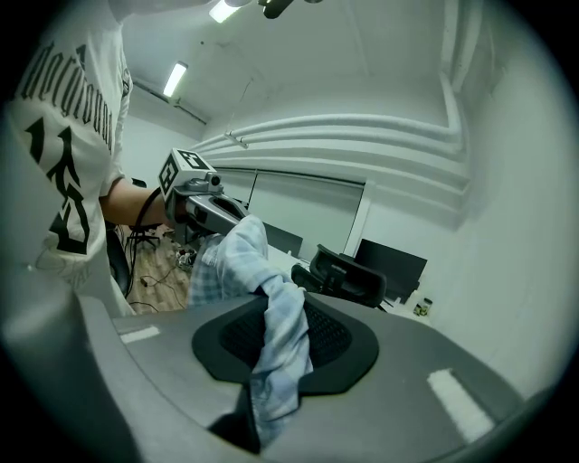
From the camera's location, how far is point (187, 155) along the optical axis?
0.199 m

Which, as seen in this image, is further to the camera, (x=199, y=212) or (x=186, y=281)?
(x=186, y=281)

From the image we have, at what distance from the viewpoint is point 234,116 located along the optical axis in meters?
2.213

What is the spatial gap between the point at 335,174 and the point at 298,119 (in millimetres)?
695

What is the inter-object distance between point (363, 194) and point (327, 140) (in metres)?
0.675

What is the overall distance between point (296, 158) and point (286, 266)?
128.8 cm

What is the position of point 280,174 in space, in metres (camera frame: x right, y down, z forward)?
(-0.141, -0.791, 1.907)

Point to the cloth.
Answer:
(276, 335)

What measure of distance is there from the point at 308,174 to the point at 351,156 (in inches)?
23.67

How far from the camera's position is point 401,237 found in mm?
1003

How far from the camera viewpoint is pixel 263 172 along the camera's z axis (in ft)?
6.883

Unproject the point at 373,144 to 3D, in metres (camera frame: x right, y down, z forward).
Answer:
(0.759, -0.774, 1.028)

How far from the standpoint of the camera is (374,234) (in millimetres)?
1127

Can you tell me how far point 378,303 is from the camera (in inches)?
16.02

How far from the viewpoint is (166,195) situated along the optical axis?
172 millimetres

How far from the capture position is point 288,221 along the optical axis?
1.831 meters

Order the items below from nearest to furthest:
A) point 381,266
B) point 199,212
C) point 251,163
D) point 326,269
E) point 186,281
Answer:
point 199,212 → point 326,269 → point 381,266 → point 186,281 → point 251,163

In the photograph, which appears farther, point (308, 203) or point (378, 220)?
point (308, 203)
